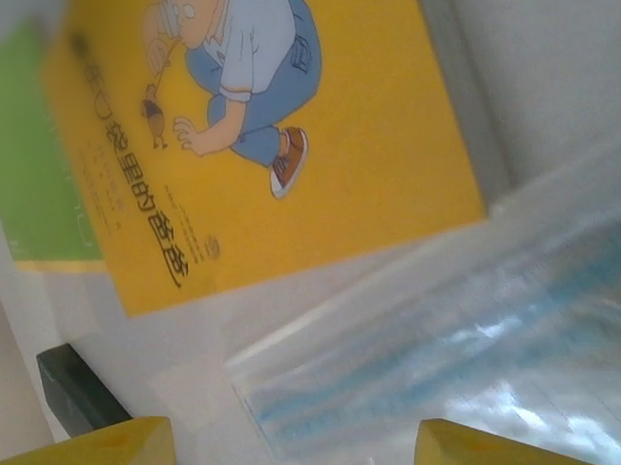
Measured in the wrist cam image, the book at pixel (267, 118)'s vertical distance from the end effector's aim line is 5.0cm up.
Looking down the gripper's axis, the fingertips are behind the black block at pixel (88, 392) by 21.8cm.
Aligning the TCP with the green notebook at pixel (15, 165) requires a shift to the left.
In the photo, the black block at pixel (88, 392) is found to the left of the gripper.
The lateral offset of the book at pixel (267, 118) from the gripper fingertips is 0.9cm to the left.
